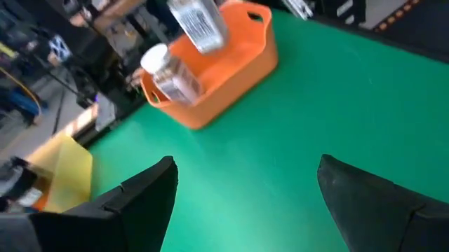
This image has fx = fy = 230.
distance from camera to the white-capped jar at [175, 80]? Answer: Approximately 317 millimeters
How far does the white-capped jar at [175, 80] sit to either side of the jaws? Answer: Left 82 millimeters
